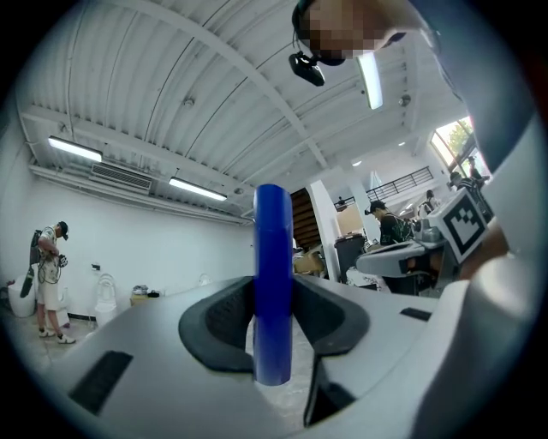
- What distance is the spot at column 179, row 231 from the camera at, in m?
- 2.68 m
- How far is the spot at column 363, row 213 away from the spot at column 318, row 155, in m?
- 1.25 m
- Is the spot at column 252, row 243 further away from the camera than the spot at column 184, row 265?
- Yes
